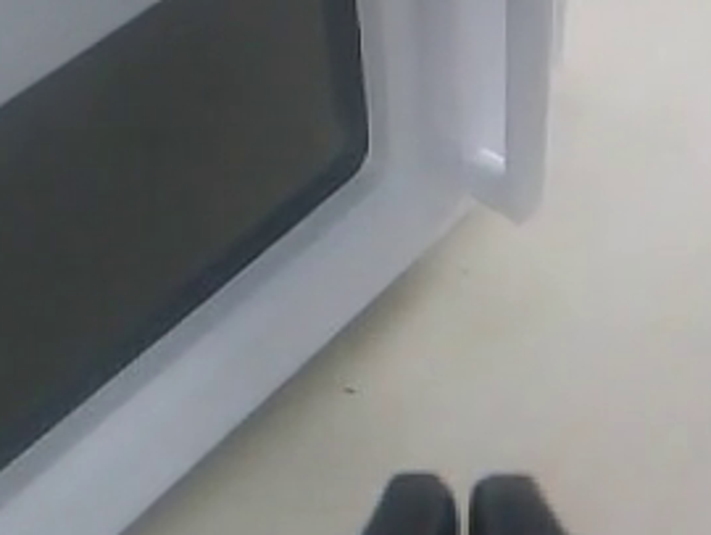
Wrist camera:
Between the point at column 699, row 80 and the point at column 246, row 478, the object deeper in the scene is the point at column 699, row 80.
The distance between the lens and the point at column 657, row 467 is 470 mm.
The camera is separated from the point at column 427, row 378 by 507 mm.
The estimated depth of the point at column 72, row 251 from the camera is 380 mm.
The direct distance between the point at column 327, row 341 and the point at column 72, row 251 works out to 139 mm.
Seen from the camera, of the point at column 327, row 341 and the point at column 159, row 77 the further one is the point at column 327, row 341.
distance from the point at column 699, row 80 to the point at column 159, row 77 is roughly 324 mm
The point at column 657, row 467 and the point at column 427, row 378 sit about 96 mm from each other.
